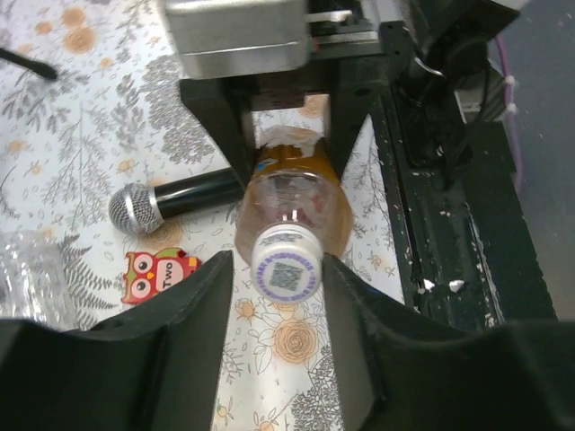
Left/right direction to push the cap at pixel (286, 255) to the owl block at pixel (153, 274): left.
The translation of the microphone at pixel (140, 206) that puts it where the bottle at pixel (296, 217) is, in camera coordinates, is 13.4 centimeters right, 1.0 centimeters down and 15.7 centimeters back.
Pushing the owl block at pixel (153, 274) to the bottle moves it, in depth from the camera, closer
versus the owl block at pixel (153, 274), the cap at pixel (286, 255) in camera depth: closer
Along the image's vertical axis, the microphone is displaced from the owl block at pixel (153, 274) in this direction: up.
